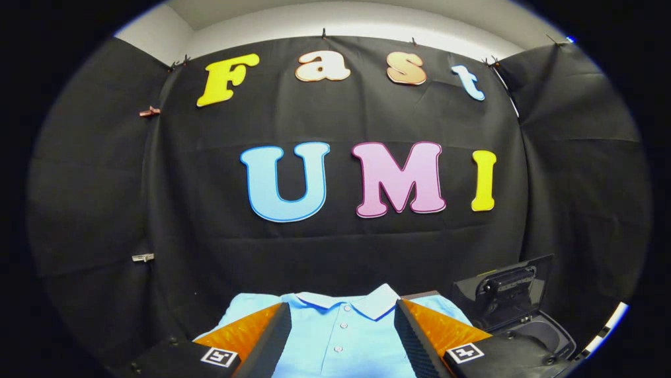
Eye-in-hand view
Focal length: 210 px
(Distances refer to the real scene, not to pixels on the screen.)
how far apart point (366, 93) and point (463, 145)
around 0.49 m
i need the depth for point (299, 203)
around 0.76 m
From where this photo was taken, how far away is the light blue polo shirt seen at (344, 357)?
around 0.17 m
